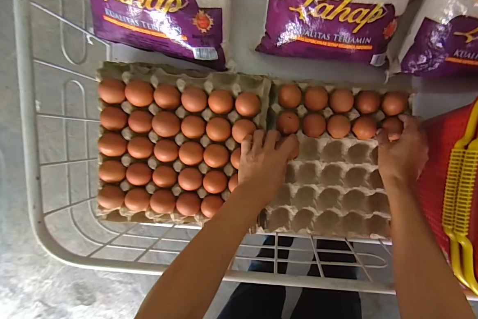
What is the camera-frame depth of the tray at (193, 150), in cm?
48.2
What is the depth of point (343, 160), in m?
0.492
